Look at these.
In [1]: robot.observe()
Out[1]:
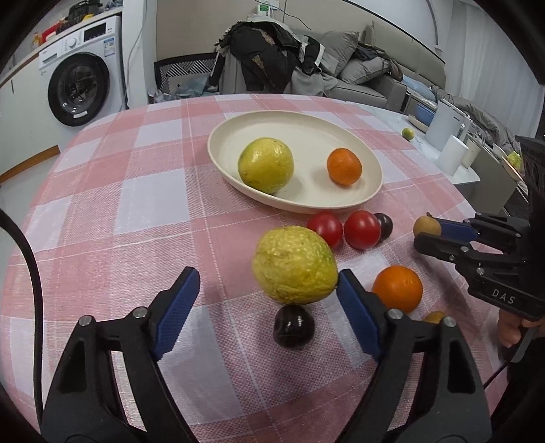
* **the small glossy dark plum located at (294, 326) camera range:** 10.1 cm
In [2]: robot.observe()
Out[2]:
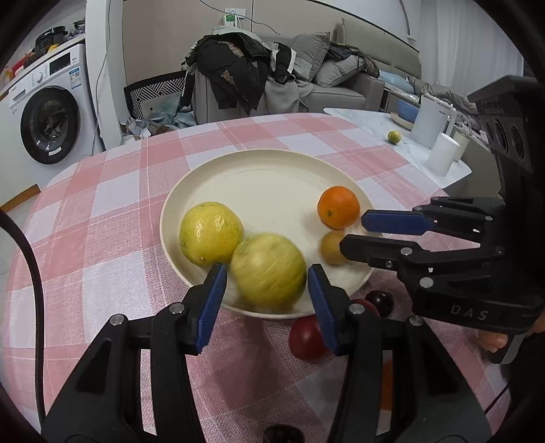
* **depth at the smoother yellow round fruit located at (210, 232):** 13.3 cm
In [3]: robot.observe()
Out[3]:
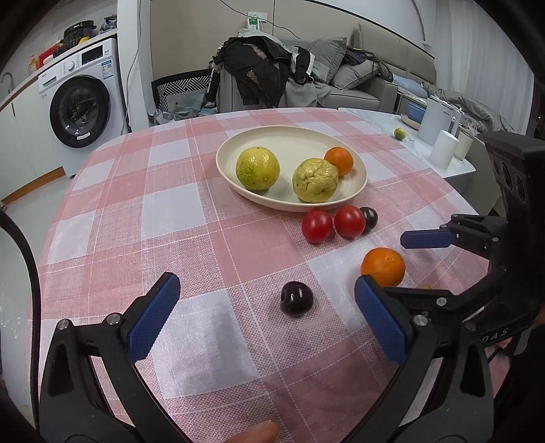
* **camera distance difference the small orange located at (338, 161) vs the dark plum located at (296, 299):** 11.3 cm
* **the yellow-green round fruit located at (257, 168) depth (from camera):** 20.8 cm
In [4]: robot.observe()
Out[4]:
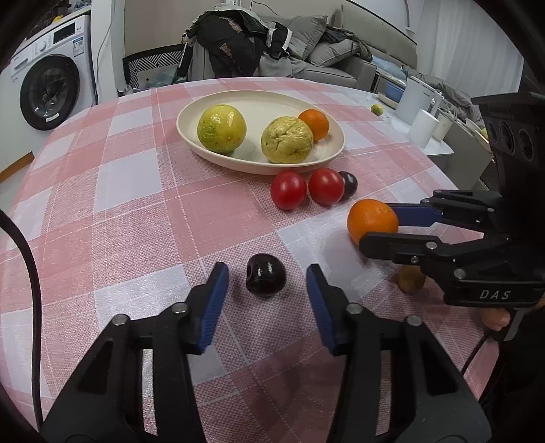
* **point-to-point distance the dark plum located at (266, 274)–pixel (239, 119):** 13.9 cm
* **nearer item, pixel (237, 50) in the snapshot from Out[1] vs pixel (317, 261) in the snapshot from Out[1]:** pixel (317, 261) in the snapshot from Out[1]
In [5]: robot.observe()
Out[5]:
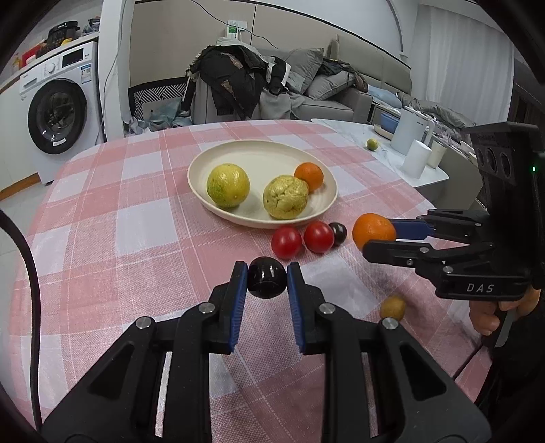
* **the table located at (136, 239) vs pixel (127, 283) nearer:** pixel (127, 283)
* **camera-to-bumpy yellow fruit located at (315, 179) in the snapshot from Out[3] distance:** 19.6 cm
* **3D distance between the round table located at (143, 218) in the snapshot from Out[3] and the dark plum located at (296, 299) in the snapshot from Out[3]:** 18.1 cm
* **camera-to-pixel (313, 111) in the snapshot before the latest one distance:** 22.0 cm
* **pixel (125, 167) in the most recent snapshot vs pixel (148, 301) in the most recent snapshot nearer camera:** pixel (148, 301) in the most recent snapshot
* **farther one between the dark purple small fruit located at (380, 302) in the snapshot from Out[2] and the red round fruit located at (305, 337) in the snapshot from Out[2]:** the dark purple small fruit
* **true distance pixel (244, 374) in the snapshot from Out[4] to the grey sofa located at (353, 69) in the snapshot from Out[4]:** 185.8 cm
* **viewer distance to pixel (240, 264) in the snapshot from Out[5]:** 11.3 cm
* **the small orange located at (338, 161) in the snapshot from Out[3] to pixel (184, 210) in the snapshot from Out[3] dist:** 19.3 cm
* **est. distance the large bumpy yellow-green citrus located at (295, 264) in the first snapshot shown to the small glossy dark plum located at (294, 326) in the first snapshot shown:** 3.6 cm
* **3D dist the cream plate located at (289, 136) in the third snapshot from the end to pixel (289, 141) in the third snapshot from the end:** 1.0 cm
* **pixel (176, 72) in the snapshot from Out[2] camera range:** 122.0 cm
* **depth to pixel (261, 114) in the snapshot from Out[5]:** 113.5 cm
